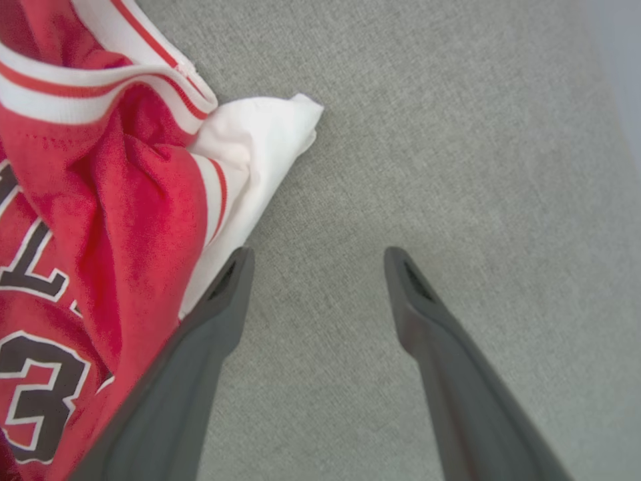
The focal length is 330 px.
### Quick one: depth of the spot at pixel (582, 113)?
Measured from the camera, the spot at pixel (582, 113) is 21 centimeters away.

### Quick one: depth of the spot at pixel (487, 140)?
Measured from the camera, the spot at pixel (487, 140) is 19 centimeters away.

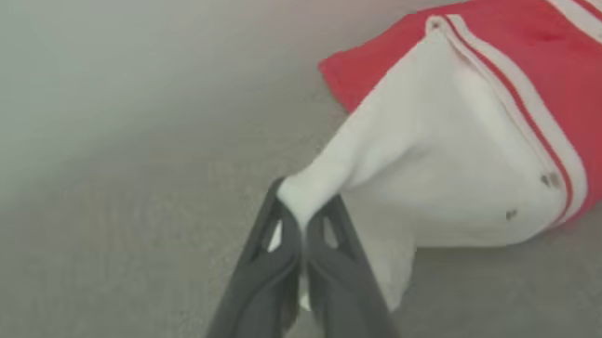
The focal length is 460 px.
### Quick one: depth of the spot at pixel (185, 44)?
Measured from the camera, the spot at pixel (185, 44) is 43 centimeters away.

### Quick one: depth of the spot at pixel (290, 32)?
Measured from the camera, the spot at pixel (290, 32) is 44 centimeters away.

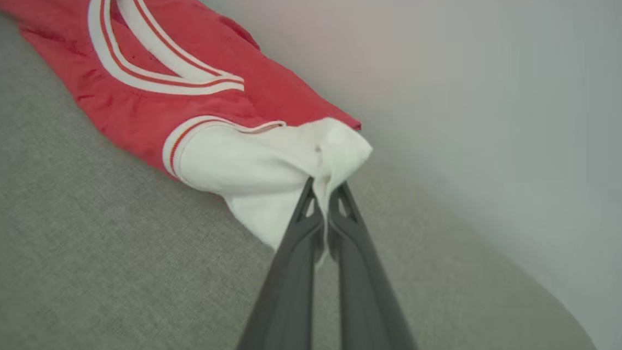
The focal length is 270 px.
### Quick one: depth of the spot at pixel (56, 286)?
Measured from the camera, the spot at pixel (56, 286) is 15 centimeters away.

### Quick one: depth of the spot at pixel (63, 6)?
Measured from the camera, the spot at pixel (63, 6) is 22 centimeters away.

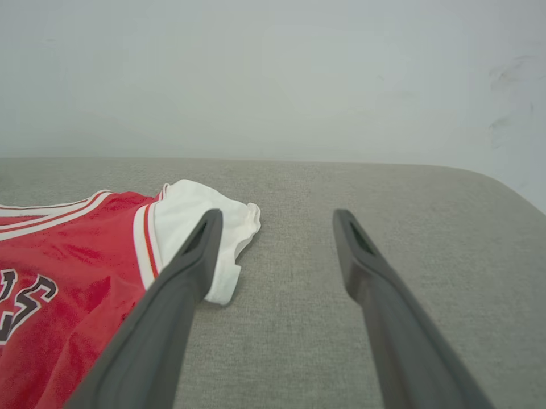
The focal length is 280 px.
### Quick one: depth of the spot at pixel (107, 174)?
Measured from the camera, the spot at pixel (107, 174) is 37 centimeters away.

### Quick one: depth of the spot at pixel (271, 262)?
Measured from the camera, the spot at pixel (271, 262) is 23 centimeters away.

